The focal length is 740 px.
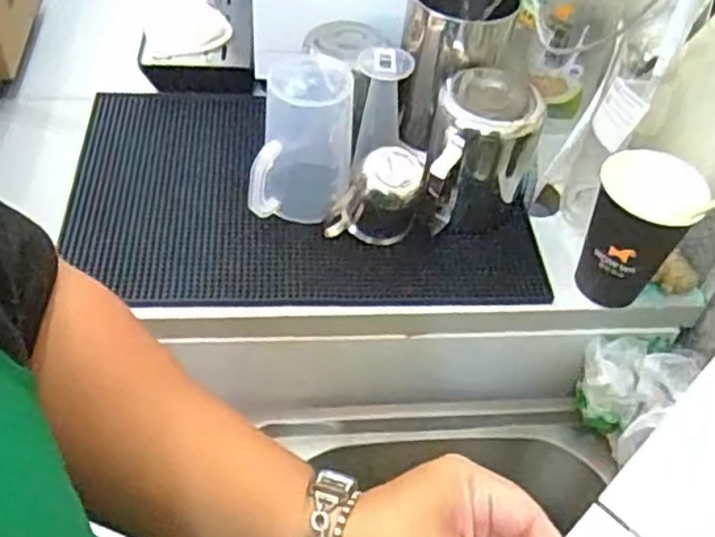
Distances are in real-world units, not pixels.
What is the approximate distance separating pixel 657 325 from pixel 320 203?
1.131 ft

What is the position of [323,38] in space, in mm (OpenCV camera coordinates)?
(-34, -229, 743)

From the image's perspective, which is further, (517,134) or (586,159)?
(586,159)

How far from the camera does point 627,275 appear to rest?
64.9 cm

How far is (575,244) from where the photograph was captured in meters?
0.732

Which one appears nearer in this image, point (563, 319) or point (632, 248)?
point (632, 248)

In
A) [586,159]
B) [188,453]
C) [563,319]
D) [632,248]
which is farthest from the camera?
[586,159]

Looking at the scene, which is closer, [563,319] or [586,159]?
[563,319]

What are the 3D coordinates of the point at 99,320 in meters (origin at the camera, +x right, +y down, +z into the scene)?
(-0.123, 0.025, 0.354)

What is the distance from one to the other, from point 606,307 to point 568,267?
0.056 metres

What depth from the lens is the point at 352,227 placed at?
0.707m

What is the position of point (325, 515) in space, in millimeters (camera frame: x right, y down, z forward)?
(-14, 106, 320)

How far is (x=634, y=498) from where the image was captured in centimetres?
32.1

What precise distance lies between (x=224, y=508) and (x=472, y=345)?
0.414 metres

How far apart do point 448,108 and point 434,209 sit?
0.103 meters

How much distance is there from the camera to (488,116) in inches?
25.96

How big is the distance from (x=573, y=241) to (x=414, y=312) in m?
0.187

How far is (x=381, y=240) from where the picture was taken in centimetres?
69.7

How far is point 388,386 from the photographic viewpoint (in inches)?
28.50

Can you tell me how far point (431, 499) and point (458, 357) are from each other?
0.395 meters

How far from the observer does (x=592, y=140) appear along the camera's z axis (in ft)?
2.452

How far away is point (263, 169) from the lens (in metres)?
0.675

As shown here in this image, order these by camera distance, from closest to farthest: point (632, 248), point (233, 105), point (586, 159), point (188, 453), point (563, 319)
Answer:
1. point (188, 453)
2. point (632, 248)
3. point (563, 319)
4. point (586, 159)
5. point (233, 105)
